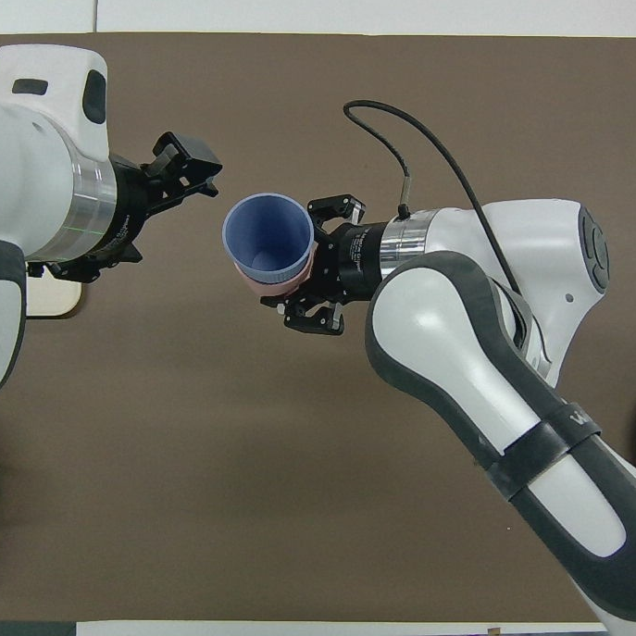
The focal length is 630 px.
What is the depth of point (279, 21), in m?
0.91
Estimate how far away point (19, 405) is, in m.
0.84
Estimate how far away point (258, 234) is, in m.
0.66
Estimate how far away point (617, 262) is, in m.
0.87
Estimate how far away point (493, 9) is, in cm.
91.2
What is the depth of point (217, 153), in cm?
88.3
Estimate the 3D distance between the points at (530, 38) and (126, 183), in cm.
68.9
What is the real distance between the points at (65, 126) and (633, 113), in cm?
78.1
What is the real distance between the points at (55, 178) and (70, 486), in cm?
61.1
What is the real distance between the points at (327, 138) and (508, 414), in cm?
60.8
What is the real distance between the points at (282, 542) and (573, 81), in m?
0.74
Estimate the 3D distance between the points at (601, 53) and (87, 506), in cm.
93.2
